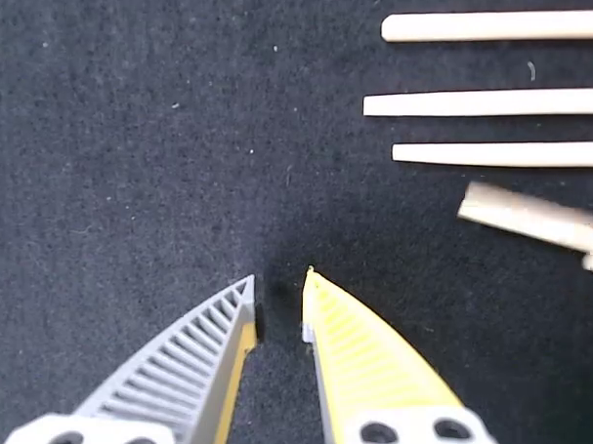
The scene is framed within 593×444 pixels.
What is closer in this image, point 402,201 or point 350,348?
point 350,348

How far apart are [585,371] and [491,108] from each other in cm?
7.2

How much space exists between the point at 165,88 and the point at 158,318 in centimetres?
6.5

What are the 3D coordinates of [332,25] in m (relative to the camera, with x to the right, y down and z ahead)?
(0.009, -0.050, 0.113)

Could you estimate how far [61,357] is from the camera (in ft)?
0.434

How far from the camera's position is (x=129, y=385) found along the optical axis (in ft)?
0.284

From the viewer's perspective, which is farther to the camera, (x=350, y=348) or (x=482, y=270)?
(x=482, y=270)

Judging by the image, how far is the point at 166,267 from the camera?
12.5 centimetres

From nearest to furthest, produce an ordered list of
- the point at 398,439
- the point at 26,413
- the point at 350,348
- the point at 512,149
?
the point at 398,439, the point at 350,348, the point at 512,149, the point at 26,413

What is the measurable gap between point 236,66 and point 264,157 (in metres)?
0.025

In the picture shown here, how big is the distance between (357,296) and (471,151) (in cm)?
4.7

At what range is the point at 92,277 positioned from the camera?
12.8 cm

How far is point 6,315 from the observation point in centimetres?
13.3

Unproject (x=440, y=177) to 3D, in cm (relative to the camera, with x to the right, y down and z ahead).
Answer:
(3.7, -1.1, 11.5)

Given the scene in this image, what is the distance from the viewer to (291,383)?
0.414 ft

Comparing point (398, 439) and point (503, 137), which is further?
point (503, 137)

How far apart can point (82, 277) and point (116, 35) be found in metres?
0.069

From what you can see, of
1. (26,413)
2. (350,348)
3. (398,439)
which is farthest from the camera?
(26,413)

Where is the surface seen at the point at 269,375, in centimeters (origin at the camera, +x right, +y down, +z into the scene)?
(-0.8, 4.3, 12.6)

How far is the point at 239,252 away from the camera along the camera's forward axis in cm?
12.3

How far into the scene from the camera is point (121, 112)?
0.397 feet

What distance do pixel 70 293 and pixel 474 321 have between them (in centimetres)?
11.3

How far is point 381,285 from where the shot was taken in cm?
12.0
